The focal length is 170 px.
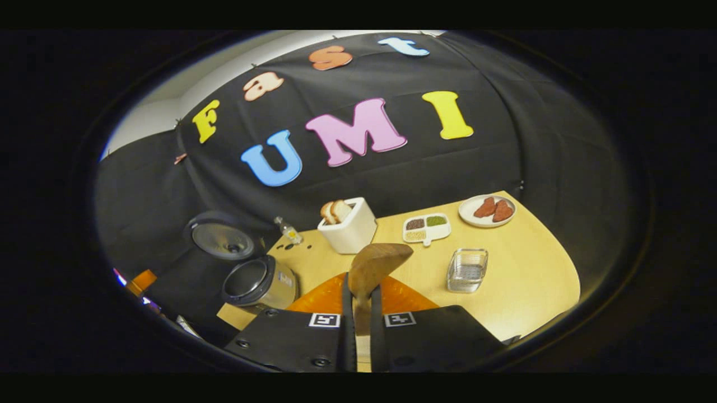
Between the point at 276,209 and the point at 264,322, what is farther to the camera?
the point at 276,209

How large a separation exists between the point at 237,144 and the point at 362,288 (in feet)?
3.327

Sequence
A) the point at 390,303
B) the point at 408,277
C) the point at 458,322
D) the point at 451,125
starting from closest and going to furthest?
the point at 458,322 → the point at 390,303 → the point at 408,277 → the point at 451,125

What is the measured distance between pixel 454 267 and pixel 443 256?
0.126 meters

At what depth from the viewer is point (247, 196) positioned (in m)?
0.809

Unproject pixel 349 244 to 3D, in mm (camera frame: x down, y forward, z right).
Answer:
(108, 545, -29)

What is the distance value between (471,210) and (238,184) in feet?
3.757

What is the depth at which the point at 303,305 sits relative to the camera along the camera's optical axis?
0.087m

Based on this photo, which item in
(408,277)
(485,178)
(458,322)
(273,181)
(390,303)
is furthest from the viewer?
(273,181)

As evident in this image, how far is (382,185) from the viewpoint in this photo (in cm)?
73.2

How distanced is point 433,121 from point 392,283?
2.226ft

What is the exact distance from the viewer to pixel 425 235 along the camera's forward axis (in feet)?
1.671

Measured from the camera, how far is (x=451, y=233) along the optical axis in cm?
47.7

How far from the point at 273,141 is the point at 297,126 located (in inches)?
6.01

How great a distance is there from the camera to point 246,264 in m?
0.450

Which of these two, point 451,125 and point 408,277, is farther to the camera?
point 451,125

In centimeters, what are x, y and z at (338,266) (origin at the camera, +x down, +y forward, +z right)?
(19.9, 55.0, -7.1)

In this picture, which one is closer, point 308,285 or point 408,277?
point 408,277

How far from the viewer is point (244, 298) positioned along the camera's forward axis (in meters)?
0.305

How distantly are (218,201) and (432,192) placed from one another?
3.934 ft

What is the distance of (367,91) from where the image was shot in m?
0.478

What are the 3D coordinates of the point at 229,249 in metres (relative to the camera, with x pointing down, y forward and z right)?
(0.133, 0.422, -0.434)

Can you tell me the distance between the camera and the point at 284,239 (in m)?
0.927
